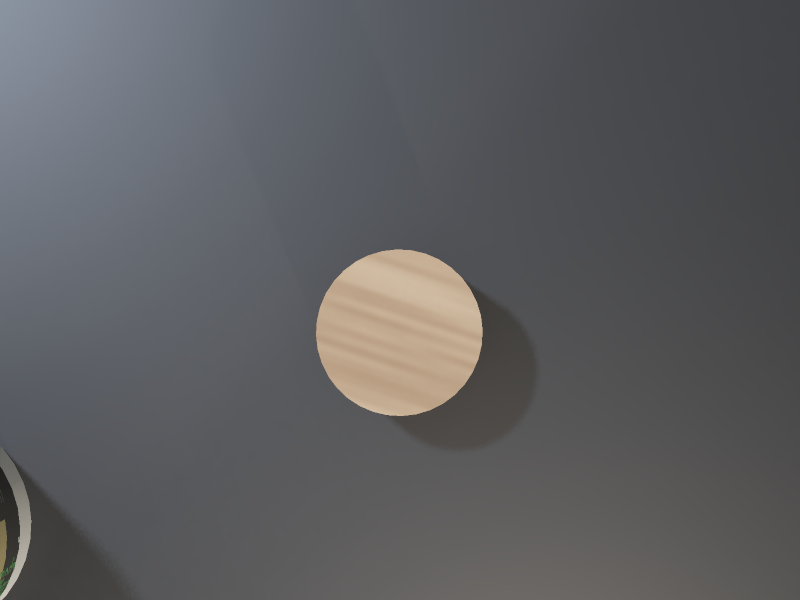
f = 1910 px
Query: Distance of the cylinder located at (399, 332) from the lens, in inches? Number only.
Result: 17.9
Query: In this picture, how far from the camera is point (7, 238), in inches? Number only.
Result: 19.5
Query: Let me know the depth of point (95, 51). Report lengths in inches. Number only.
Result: 19.5
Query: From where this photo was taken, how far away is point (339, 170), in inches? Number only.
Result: 19.5
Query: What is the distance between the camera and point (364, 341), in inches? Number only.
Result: 17.9
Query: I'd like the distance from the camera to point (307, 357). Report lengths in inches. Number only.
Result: 19.5
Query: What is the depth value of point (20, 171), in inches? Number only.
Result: 19.5
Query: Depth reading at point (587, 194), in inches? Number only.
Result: 19.5
